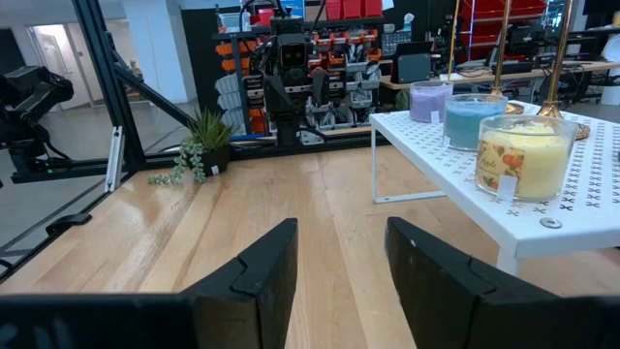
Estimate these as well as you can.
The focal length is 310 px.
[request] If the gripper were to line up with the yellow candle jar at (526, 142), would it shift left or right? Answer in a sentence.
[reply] To center on the yellow candle jar at (526, 142), the arm must translate right.
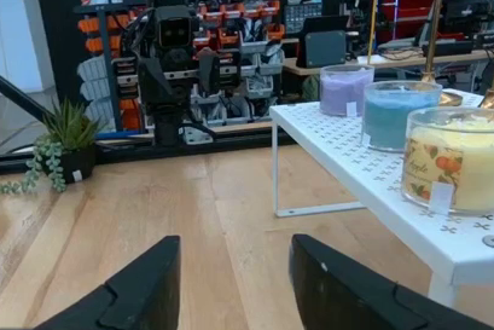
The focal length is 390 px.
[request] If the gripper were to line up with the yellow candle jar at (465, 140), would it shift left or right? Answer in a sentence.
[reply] To center on the yellow candle jar at (465, 140), the arm must translate right.
